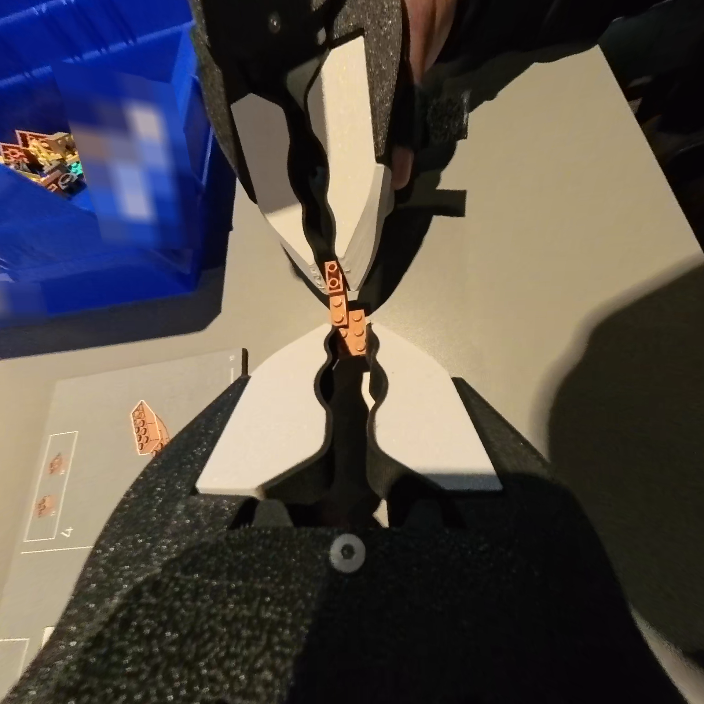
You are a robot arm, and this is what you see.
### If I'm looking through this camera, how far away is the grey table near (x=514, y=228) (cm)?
17.0 cm

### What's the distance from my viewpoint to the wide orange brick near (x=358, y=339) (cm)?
14.3 cm

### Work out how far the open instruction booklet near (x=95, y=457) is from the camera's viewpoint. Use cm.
16.5 cm

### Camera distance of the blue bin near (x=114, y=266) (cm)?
15.8 cm

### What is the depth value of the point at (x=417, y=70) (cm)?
12.9 cm

